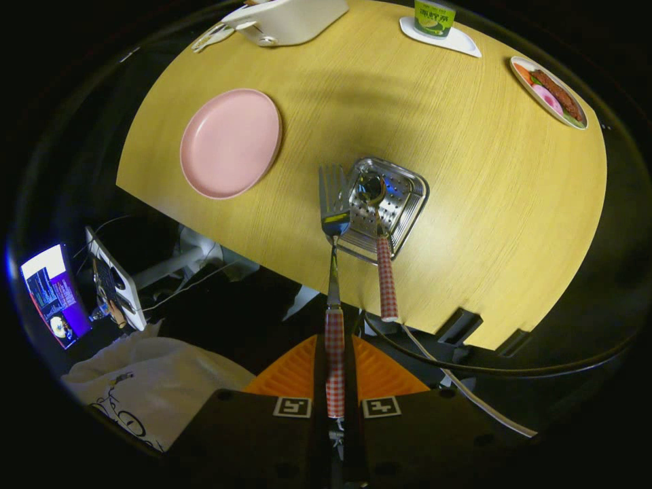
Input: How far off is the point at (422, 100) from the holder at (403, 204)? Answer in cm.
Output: Approximately 18.0 cm
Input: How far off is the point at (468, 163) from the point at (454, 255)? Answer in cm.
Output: Approximately 15.2 cm
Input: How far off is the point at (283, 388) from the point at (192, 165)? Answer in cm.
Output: Approximately 40.4 cm
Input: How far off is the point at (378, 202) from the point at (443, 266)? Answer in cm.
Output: Approximately 14.2 cm
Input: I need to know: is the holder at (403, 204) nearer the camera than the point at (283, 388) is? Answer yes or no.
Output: No
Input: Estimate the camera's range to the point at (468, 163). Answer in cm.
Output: Approximately 23.7 cm
